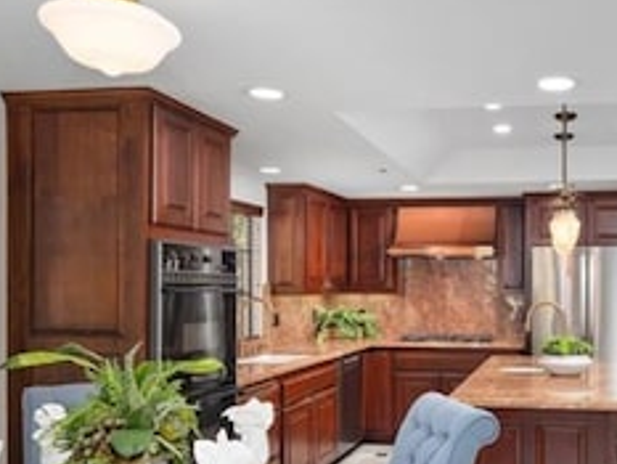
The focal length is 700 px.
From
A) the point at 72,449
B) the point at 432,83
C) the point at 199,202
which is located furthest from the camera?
the point at 199,202

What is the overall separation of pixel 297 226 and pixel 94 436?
4281 mm

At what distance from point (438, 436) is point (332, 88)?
67.1 inches

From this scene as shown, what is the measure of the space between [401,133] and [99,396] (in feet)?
10.8

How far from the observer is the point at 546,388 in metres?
3.28

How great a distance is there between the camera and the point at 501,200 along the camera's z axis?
20.8 feet

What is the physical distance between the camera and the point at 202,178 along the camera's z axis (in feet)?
12.3

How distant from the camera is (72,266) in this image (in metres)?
3.42

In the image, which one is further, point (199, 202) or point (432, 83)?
point (199, 202)

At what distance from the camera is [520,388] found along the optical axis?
10.9ft

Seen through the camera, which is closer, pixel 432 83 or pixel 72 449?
pixel 72 449

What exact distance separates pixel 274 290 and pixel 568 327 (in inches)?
99.8

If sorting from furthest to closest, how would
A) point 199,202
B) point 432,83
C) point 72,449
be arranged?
point 199,202 → point 432,83 → point 72,449

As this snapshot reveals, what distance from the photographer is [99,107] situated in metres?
3.44

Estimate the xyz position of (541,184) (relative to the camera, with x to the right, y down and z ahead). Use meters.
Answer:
(1.98, -0.40, 5.70)

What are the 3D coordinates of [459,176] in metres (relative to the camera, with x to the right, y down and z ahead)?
(1.28, -0.45, 5.73)

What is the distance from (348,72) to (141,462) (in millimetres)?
1785

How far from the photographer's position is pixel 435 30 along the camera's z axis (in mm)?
2427

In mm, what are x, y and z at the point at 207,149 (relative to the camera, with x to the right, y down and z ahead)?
(-452, -391, 3835)

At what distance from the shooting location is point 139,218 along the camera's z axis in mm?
3321

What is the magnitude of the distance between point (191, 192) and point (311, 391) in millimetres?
2008

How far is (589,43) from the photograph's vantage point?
244 centimetres
